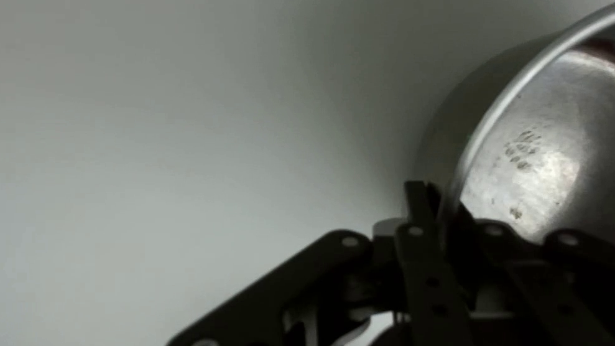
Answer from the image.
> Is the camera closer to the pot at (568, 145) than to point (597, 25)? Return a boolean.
False
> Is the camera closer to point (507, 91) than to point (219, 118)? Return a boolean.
True
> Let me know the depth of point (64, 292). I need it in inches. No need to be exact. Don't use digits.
Eight inches.
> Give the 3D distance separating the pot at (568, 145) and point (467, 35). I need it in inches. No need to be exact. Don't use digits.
Three inches.
